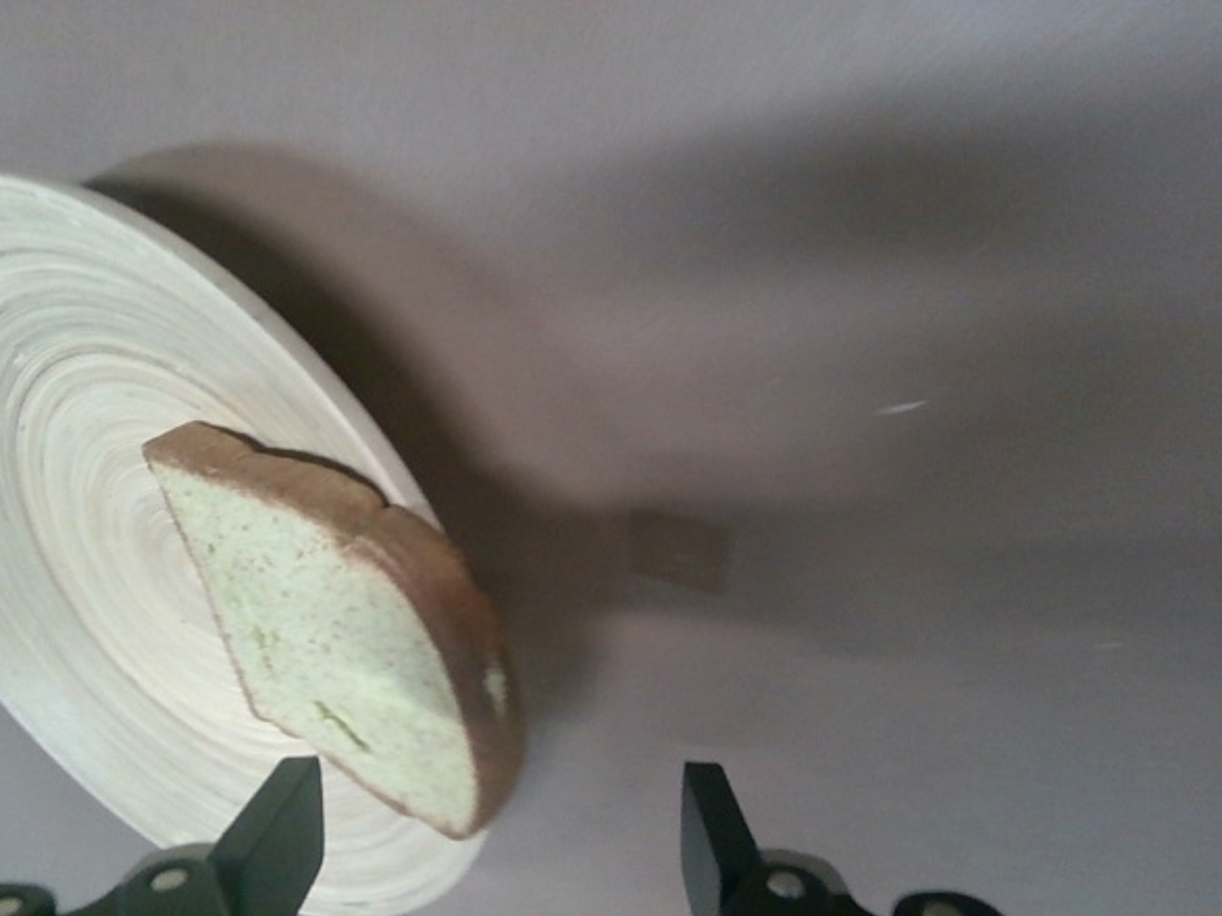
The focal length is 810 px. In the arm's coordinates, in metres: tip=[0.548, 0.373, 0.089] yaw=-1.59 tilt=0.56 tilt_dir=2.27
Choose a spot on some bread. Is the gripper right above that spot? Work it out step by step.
Bread: at (359, 625)
Spot straight below the gripper: (655, 572)
Gap right in the image ≈ -0.062 m
Gap up in the image ≈ 0.002 m
Image right, in the arm's axes = (cos(yaw), sin(yaw)) = (cos(-1.59), sin(-1.59)) = (-0.019, -1.000)
Image up, in the arm's axes = (-sin(yaw), cos(yaw)) = (1.000, -0.019)
Move = gap right × image right + gap up × image up = -0.062 × (-0.019, -1.000) + 0.002 × (1.000, -0.019) = (0.003, 0.062) m
New position = tip + move = (0.548, 0.373) + (0.003, 0.062) = (0.551, 0.435) m
Distance to move = √(0.003² + 0.062²) = 0.062 m
Lined up (within 0.02 m)? 0.062 ≥ 0.02, so no
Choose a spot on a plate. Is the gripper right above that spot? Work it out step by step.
Plate: at (63, 332)
Spot straight below the gripper: (655, 572)
Gap right in the image ≈ -0.200 m
Gap up in the image ≈ 0.058 m
Image right, in the arm's axes = (cos(yaw), sin(yaw)) = (cos(-1.59), sin(-1.59)) = (-0.019, -1.000)
Image up, in the arm's axes = (-sin(yaw), cos(yaw)) = (1.000, -0.019)
Move = gap right × image right + gap up × image up = -0.200 × (-0.019, -1.000) + 0.058 × (1.000, -0.019) = (0.062, 0.199) m
New position = tip + move = (0.548, 0.373) + (0.062, 0.199) = (0.610, 0.572) m
Distance to move = √(0.062² + 0.199²) = 0.208 m
Lined up (within 0.02 m)? 0.208 ≥ 0.02, so no
